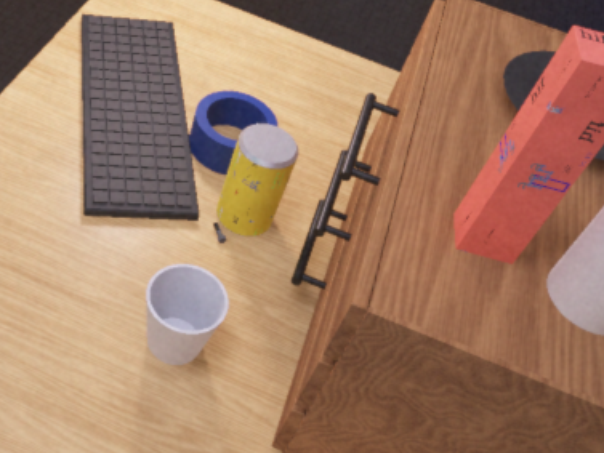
<question>Work out how far the keyboard near [135, 122] is from the camera's viewpoint. Tell me briefly.</question>
<answer>Maybe 1.000 m.</answer>
<question>closer to camera: the can near [257, 180] or the spot at pixel [497, 253]? Tell me briefly.</question>
<answer>The spot at pixel [497, 253].</answer>
<question>So which is further, the spot at pixel [369, 216] or the cup near [185, 309]? Tell me briefly.</question>
<answer>The cup near [185, 309] is more distant.</answer>
<question>At what distance from the camera does the spot at pixel [157, 151] appear? Tell me briefly.</question>
<answer>Its depth is about 0.975 m.</answer>
<question>How far away from the viewer does the spot at pixel [367, 442] sit? Tell me briefly.</question>
<answer>Roughly 0.725 m.</answer>
<question>Can you measure the keyboard near [135, 122] to the can near [257, 180]? Tell me briefly.</question>
<answer>I get 0.213 m.</answer>
<question>depth of the spot at pixel [143, 42]
Tell me briefly.</question>
<answer>I'd estimate 1.103 m.</answer>
<question>Tell me the distance from the viewpoint to the spot at pixel [103, 100]. Tell me briefly.</question>
<answer>The depth is 1.005 m.</answer>
